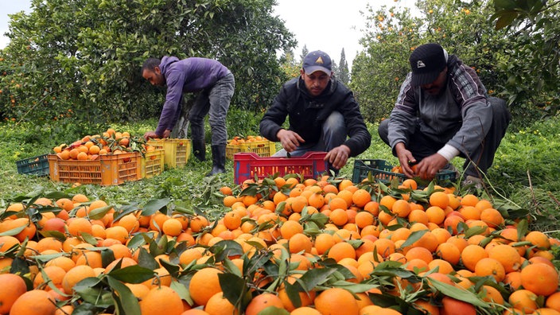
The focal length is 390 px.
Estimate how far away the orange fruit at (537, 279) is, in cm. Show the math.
Endpoints: (520, 278), (559, 278)
Actual size: about 11.9 cm
Size in pixels = 559 - 520 = 39 px
Distance from the camera = focal length * actual size / size in pixels = 390 * 11.9 / 39 = 119.0 cm
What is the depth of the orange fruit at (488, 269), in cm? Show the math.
Endpoints: (475, 265), (505, 273)
Actual size: about 10.4 cm
Size in pixels = sqrt((505 - 475)^2 + (273 - 265)^2) = 31 px
Distance from the camera = focal length * actual size / size in pixels = 390 * 10.4 / 31 = 130.8 cm
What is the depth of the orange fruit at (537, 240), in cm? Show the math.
Endpoints: (527, 234), (549, 247)
Actual size: about 9.9 cm
Size in pixels = sqrt((549 - 527)^2 + (247 - 234)^2) = 26 px
Distance from the camera = focal length * actual size / size in pixels = 390 * 9.9 / 26 = 148.5 cm
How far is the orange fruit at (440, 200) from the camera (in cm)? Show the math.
Endpoints: (429, 200), (449, 200)
Actual size: about 9.9 cm
Size in pixels = 449 - 429 = 20 px
Distance from the camera = focal length * actual size / size in pixels = 390 * 9.9 / 20 = 193.1 cm
